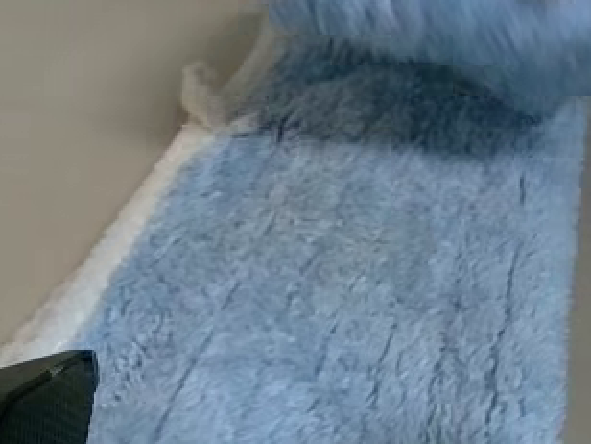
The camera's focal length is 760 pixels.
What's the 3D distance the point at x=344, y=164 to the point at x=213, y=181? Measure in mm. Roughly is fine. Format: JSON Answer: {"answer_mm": 32}
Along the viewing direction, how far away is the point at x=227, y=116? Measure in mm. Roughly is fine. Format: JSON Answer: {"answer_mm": 190}
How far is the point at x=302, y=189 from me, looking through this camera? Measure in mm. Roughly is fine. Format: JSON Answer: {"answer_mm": 170}
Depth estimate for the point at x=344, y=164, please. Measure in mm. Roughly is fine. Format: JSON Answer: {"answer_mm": 180}
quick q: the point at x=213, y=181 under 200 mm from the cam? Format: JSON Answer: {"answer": true}
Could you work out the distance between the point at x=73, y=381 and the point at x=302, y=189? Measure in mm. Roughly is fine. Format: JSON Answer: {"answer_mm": 88}
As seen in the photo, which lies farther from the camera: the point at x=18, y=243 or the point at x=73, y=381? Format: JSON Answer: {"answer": "point at x=18, y=243"}
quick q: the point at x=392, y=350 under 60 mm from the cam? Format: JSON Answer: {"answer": false}
